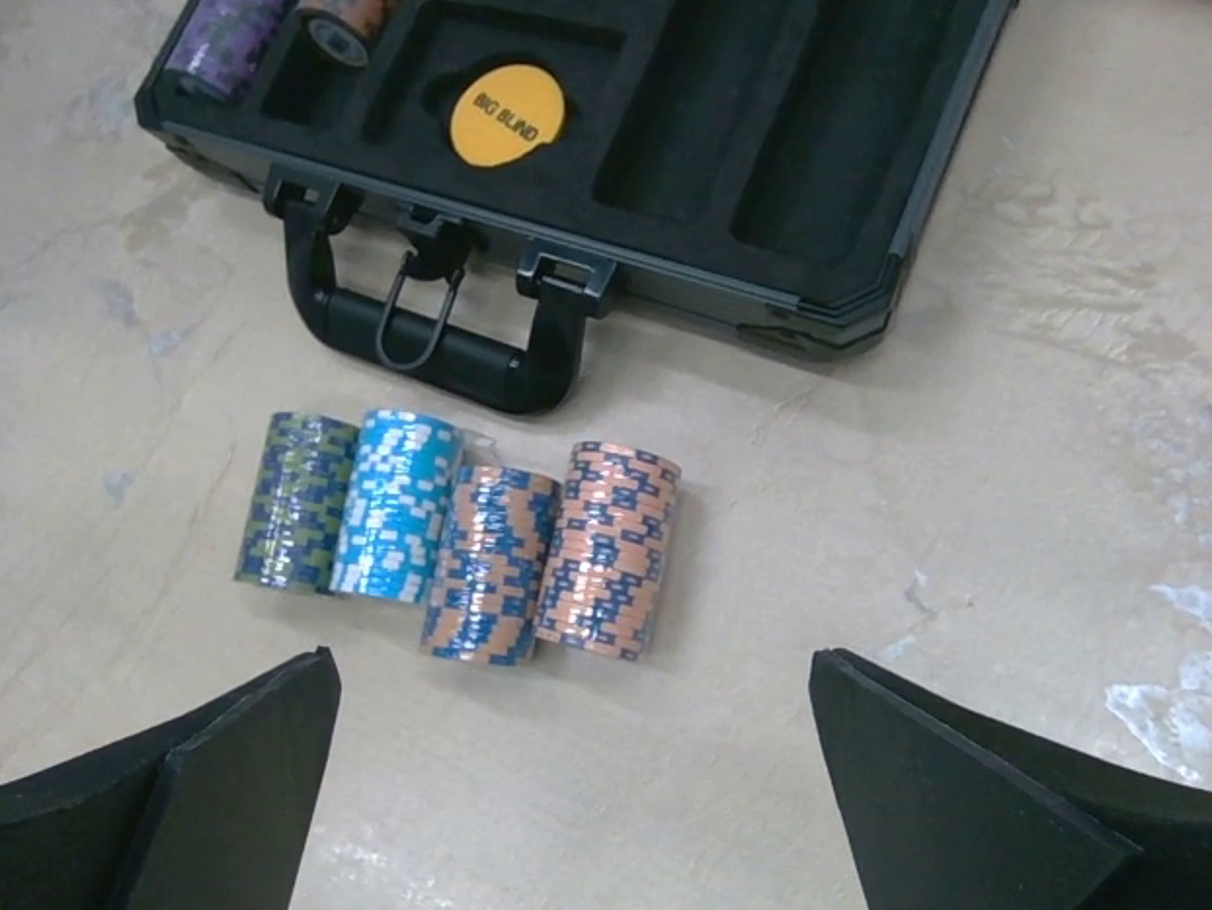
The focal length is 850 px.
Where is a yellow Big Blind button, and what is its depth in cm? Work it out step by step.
Position in the image: (512, 104)
Opposite edges: (453, 141), (558, 88)
Size in pixels = sqrt((558 - 453)**2 + (141 - 88)**2) = 118 px
Actual size ~ 4.6 cm
Distance from the camera = focal length * actual size / size in pixels = 850 * 4.6 / 118 = 33.1 cm
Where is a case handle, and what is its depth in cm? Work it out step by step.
Position in the image: (518, 381)
Opposite edges: (395, 370), (443, 220)
Size in pixels = sqrt((443 - 395)**2 + (370 - 220)**2) = 157 px
Actual size ~ 6.4 cm
Distance from the camera = focal length * actual size / size in pixels = 850 * 6.4 / 157 = 34.6 cm
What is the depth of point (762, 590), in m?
0.300
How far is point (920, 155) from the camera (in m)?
0.270
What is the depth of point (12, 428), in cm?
41.0
